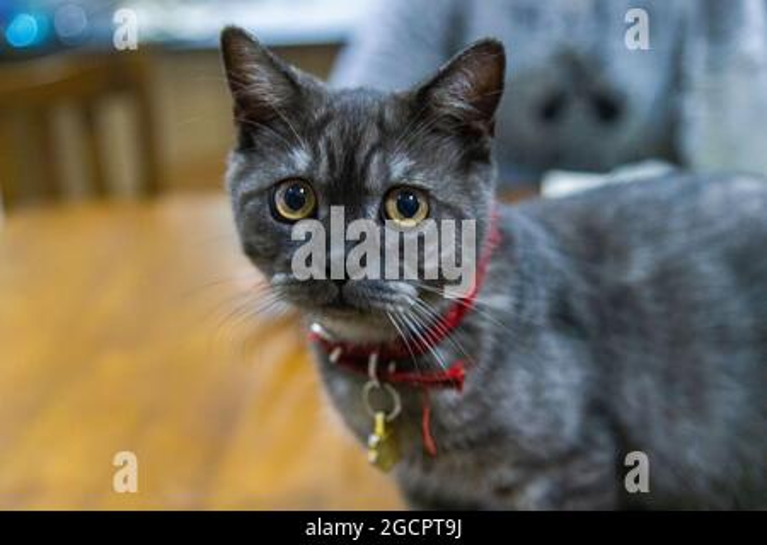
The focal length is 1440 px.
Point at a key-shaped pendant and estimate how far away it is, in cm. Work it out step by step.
Position in the image: (382, 443)
Opposite edges: (379, 411), (386, 470)
Size in the image = √((386 - 379)² + (470 - 411)²) = 59 px
Actual size ≈ 2.1 cm
Depth = focal length · actual size / size in the image = 1440 · 2.1 / 59 = 51.3 cm
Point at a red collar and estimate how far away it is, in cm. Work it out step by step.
Position in the image: (418, 348)
Opposite edges: (380, 380), (500, 240)
Size in the image = √((500 - 380)² + (380 - 240)²) = 184 px
Actual size ≈ 6.1 cm
Depth = focal length · actual size / size in the image = 1440 · 6.1 / 184 = 47.7 cm
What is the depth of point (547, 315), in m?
0.498
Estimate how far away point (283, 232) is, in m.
0.457
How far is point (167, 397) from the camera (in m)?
0.602
